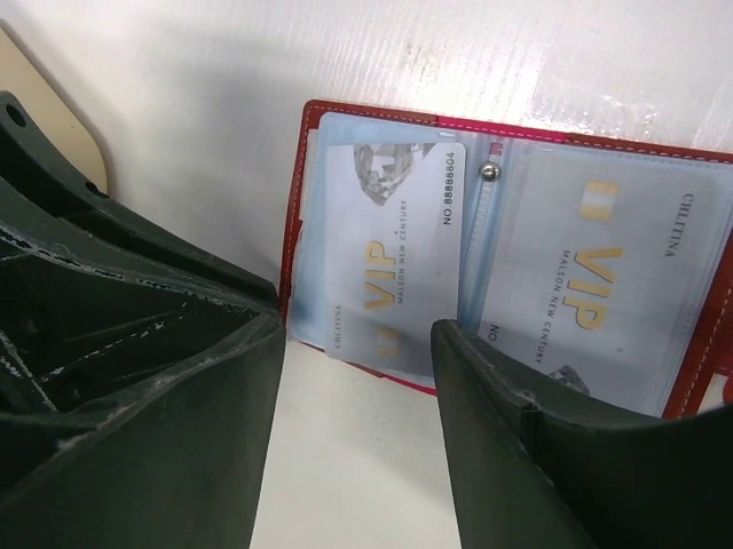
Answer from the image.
Measured only along the gripper's pointing direction, how far away from the fingertips is the straight card @ (601, 276)? Tell me briefly. -> The straight card @ (601, 276): 0.4 in.
Estimate the distance from the fingertips to the tilted card @ (389, 253). Tell me briefly. -> Close to 1.4 in.
how far till the fingertips are even with the tan dish @ (52, 109)
Tell me briefly. -> Close to 5.6 in.
With a tolerance of 2 in, is the gripper pointed at the straight card @ (601, 276)? -> no
What's the sideways correction so the jaws line up with the tan dish @ (52, 109)? Tell me briefly. -> Close to 6.6 in to the left.
